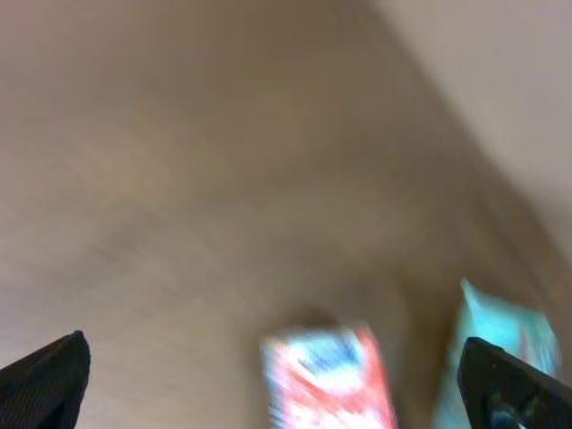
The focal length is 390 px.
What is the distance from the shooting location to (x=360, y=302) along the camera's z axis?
21.8cm

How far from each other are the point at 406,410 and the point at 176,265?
14.5 centimetres

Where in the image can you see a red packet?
[325, 375]

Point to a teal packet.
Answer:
[497,323]

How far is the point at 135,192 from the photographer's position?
196 mm

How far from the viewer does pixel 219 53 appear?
0.774 feet

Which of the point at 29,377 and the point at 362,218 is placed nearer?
the point at 29,377

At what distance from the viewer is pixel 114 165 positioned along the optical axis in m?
0.197

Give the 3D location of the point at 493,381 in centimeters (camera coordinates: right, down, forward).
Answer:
(4.3, 3.5, 8.2)

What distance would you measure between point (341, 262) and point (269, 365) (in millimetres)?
69

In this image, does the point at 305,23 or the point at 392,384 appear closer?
the point at 392,384

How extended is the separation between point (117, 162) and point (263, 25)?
13.4 centimetres

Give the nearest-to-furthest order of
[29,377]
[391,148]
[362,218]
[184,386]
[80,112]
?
[29,377]
[184,386]
[80,112]
[362,218]
[391,148]

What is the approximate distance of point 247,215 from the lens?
21.2 cm

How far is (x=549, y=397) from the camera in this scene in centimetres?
6.7

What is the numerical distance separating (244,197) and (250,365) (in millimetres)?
88

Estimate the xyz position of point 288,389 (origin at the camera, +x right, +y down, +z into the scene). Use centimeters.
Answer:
(0.1, 8.3, 18.3)

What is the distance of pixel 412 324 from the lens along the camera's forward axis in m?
0.224

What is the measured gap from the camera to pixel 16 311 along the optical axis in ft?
0.542
